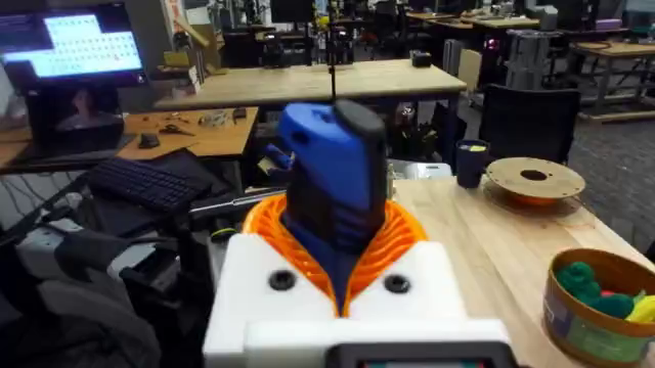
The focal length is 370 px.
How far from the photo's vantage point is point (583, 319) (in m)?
0.459

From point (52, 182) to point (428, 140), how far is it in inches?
110.00

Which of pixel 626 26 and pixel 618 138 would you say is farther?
pixel 626 26

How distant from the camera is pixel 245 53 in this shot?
3281 millimetres

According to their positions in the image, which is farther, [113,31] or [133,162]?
[113,31]

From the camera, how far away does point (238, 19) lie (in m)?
4.444

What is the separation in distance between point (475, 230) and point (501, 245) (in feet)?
0.205

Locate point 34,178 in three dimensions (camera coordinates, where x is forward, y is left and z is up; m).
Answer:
(2.625, 2.090, 0.003)

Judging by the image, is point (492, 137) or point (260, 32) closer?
point (492, 137)

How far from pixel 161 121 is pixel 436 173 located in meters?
1.422

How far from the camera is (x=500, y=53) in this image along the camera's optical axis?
413.6 cm

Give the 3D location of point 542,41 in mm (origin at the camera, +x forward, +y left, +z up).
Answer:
(3377, -1909, 1245)

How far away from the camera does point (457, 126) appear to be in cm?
248.2

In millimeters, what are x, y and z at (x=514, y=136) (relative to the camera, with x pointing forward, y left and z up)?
(1767, -863, 200)

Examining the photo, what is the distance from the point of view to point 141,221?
2.750 feet

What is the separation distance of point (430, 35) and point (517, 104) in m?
3.537

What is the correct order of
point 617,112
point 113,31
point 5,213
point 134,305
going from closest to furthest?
point 134,305 → point 113,31 → point 5,213 → point 617,112

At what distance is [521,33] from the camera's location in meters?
3.544

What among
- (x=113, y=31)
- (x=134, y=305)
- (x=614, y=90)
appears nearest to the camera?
(x=134, y=305)

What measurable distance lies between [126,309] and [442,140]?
95.07 inches

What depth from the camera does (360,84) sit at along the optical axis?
242.6cm

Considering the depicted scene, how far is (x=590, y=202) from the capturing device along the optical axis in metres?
2.395

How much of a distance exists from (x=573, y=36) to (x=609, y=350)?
428.6 centimetres
